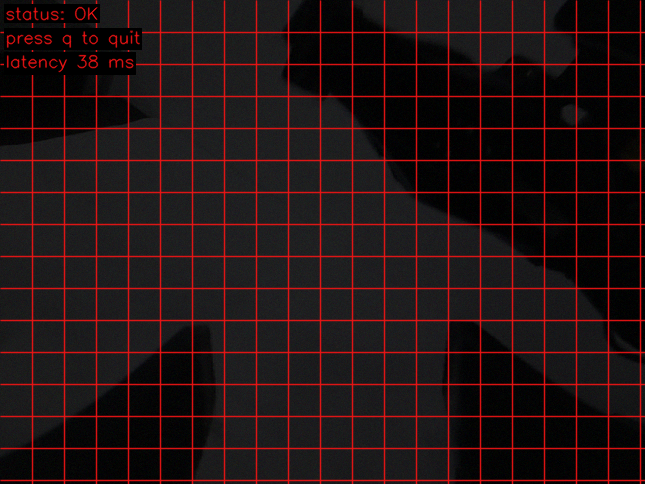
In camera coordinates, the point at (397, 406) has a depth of 536 millimeters.
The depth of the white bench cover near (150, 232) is 553 millimeters.
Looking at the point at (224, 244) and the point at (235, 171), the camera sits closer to the point at (224, 244).
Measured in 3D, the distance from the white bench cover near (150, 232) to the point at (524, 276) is 442 millimeters.
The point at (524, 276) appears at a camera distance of 607 millimeters.
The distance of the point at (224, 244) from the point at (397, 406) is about 271 millimeters.
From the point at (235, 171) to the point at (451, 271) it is 341 millimeters.
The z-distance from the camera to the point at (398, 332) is 645 millimeters.
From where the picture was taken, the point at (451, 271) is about 642 millimeters away.
